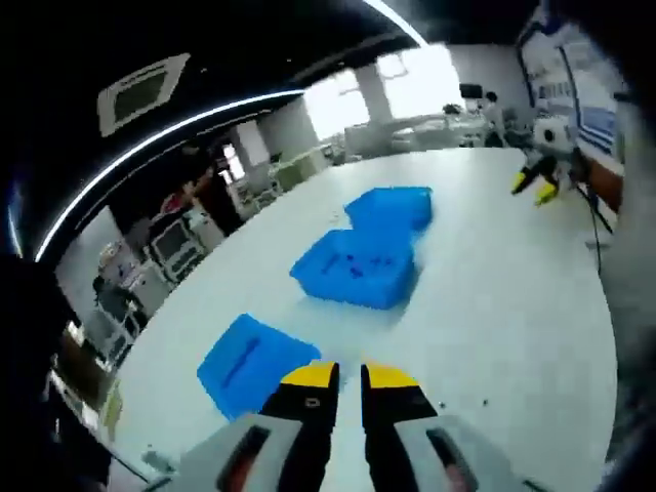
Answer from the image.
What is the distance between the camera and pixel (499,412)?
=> About 12.3 cm
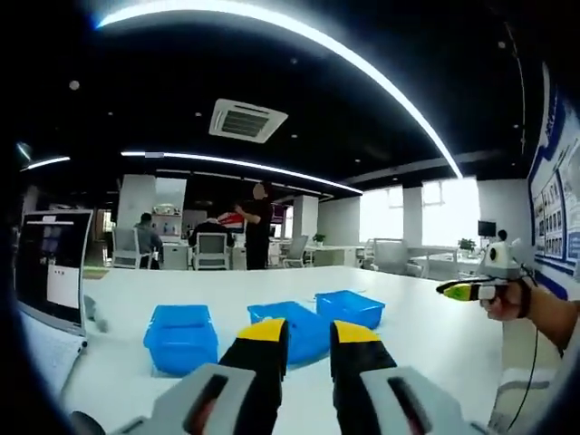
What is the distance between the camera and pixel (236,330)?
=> About 36.9 cm
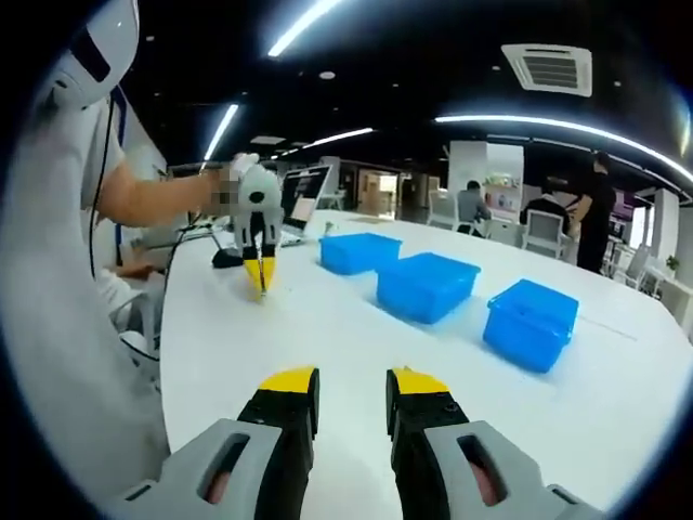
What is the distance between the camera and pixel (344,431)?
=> About 14.0 cm
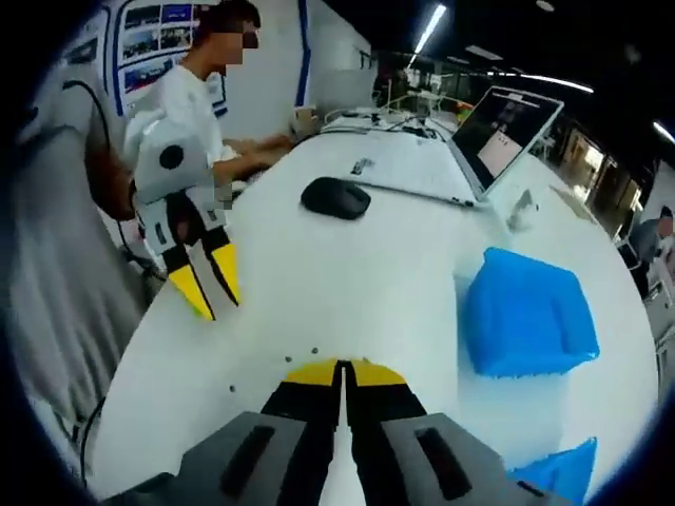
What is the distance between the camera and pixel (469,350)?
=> About 17.3 cm
